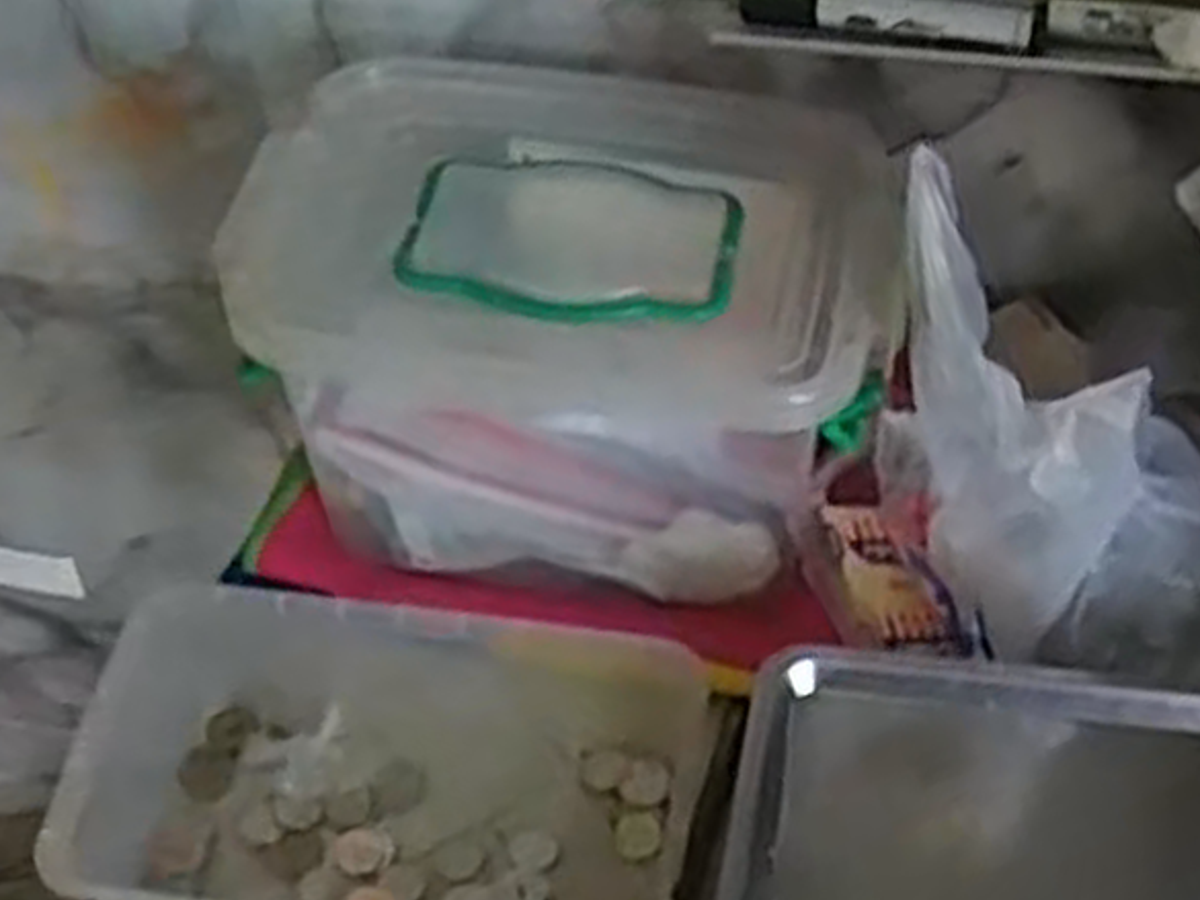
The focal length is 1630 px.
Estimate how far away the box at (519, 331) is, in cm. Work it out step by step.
Endpoints: (228, 331), (901, 331)
Physical span ~ 32.2 cm
Span in the image = 901 - 228 = 673 px
Depth = focal length * physical span / span in the image = 1630 * 32.2 / 673 = 78.0 cm
